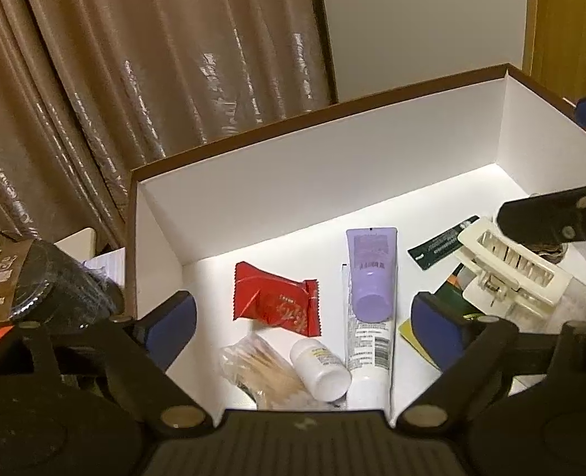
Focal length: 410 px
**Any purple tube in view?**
Yes.

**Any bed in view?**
No.

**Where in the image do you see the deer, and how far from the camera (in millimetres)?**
Not in the image.

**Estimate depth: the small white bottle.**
251 millimeters.

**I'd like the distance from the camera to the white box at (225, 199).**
336 millimeters.

